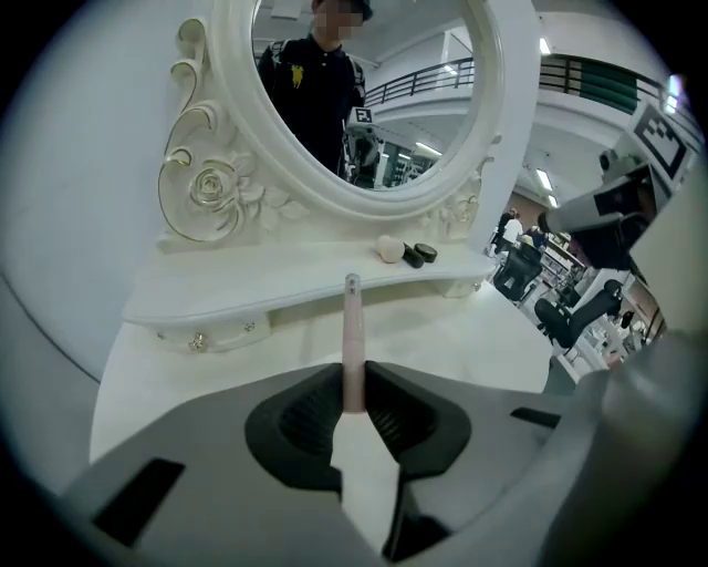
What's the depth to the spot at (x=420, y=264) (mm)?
approx. 278 millimetres
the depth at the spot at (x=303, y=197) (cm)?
approx. 22.1 centimetres
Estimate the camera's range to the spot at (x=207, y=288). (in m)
approx. 0.157 metres
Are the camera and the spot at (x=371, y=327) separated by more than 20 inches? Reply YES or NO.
NO
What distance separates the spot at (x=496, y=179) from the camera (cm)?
approx. 36.9 centimetres
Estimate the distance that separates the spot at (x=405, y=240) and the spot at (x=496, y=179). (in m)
approx. 0.385 metres
